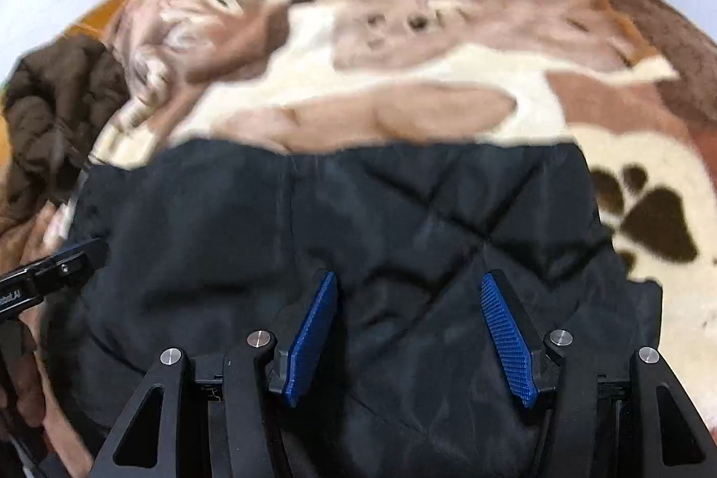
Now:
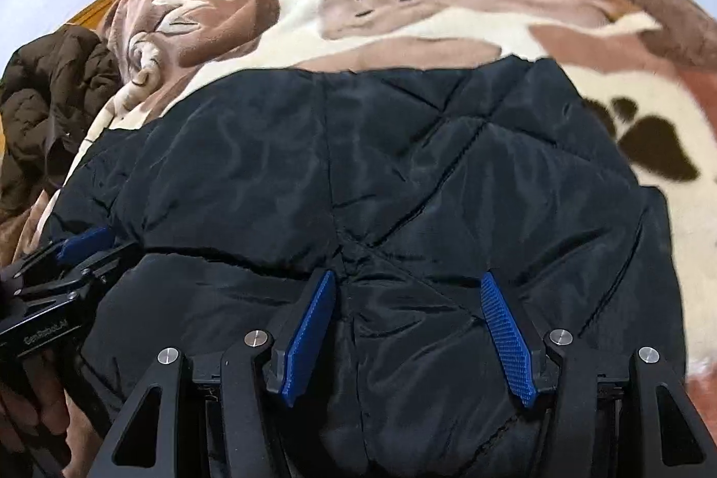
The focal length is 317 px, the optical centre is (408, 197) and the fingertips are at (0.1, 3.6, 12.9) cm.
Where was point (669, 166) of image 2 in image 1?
[671, 245]
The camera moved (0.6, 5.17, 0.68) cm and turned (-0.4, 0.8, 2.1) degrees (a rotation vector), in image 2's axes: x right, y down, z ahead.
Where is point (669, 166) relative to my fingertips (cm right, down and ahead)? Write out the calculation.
Match in image 1: (671, 245)
Lens distortion: too large to triangulate
Depth ≈ 17.6 cm
Right of the camera ≈ 19.6 cm
Down from the camera ≈ -2.4 cm
From the fingertips = (right, down, depth) - fingertips = (19.6, -2.4, 17.6) - (0.1, 3.6, 12.9) = (19.5, -6.0, 4.7) cm
If I closed now, would that point be between the fingertips? no
